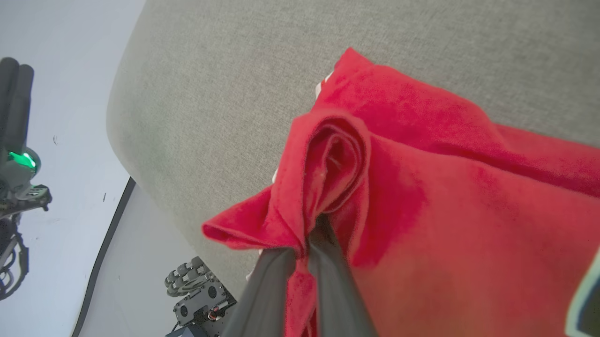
[request] Need the farther of pixel (560, 179) and pixel (474, 48) from the camera. Tell me briefly.
[reply] From the camera's viewpoint, the farther of pixel (560, 179) and pixel (474, 48) is pixel (474, 48).
[request] Need the farther of pixel (392, 128) and pixel (373, 64) from the camera. Tell me briefly.
[reply] From the camera's viewpoint, the farther of pixel (392, 128) and pixel (373, 64) is pixel (373, 64).
[request] Need the farther of pixel (187, 47) and pixel (539, 104) from the camera. Tell me briefly.
[reply] From the camera's viewpoint, the farther of pixel (187, 47) and pixel (539, 104) is pixel (187, 47).
[request] Pixel (224, 70) is how far from the camera? Tell me briefly.
[reply] Pixel (224, 70) has a depth from the camera of 8.7 inches.
[request] Distance from pixel (373, 64) to pixel (187, 47)? Tell me briefly.
[reply] A straight line from pixel (187, 47) to pixel (373, 64) would be 8.6 inches long.
